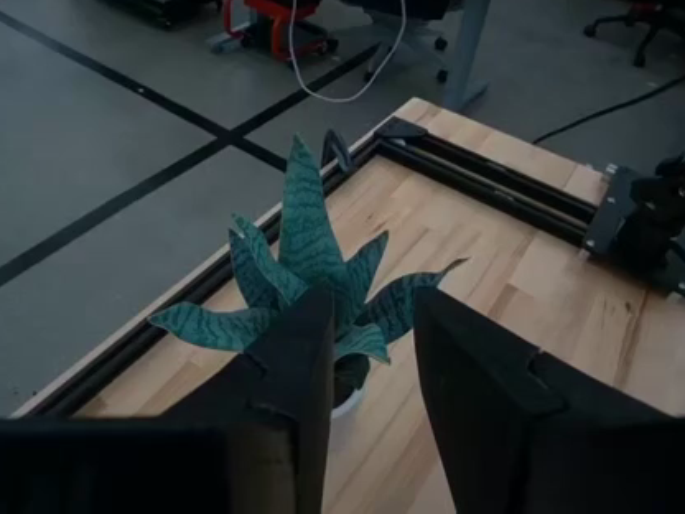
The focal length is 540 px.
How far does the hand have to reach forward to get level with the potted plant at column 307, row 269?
10.3 in.
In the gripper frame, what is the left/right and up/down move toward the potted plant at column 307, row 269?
1.0 in to the left; 4.4 in down.
